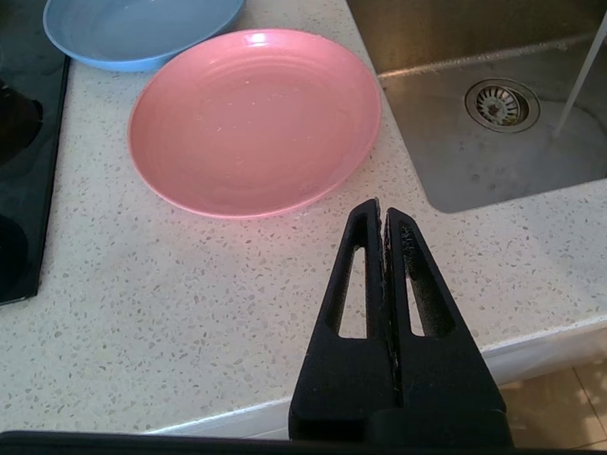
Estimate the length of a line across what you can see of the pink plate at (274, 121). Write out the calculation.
True size ~ 20.6 cm
Endpoints: (128, 134), (380, 112)
Size in pixels = sqrt((380 - 128)**2 + (134 - 112)**2) = 253 px
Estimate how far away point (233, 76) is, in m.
0.40
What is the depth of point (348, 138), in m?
0.34
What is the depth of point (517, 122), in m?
0.62
